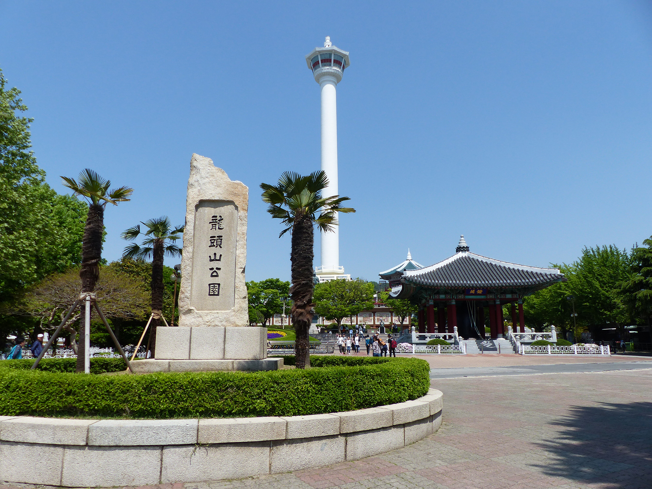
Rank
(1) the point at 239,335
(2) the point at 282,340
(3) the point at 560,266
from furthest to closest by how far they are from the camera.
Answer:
(3) the point at 560,266 > (2) the point at 282,340 > (1) the point at 239,335

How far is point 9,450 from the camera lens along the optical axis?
5.33 metres

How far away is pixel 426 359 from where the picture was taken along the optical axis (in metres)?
29.9

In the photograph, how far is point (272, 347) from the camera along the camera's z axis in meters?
36.0

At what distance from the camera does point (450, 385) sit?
15094mm

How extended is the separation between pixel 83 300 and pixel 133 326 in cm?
3242

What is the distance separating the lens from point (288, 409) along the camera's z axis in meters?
6.16

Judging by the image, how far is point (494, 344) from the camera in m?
36.4

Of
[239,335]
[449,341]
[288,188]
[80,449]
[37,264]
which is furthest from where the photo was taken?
[449,341]

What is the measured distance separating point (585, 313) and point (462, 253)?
1576 cm

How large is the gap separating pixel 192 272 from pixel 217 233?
41.0 inches

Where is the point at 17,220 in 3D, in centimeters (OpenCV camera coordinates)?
(-1420, -112, 1941)

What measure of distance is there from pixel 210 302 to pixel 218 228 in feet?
5.62

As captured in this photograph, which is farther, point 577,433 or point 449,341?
point 449,341

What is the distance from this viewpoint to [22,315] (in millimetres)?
25984

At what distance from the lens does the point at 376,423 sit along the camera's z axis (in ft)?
21.1

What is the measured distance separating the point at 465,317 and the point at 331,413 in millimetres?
38508

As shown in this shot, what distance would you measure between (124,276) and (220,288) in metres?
25.2

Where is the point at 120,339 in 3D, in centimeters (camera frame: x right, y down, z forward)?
(-1810, 835, 3725)

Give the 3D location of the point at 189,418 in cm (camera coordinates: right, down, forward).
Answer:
(-190, 242, 588)

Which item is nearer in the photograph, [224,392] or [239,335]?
[224,392]

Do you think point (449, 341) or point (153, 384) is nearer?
point (153, 384)

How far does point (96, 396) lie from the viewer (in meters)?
5.91
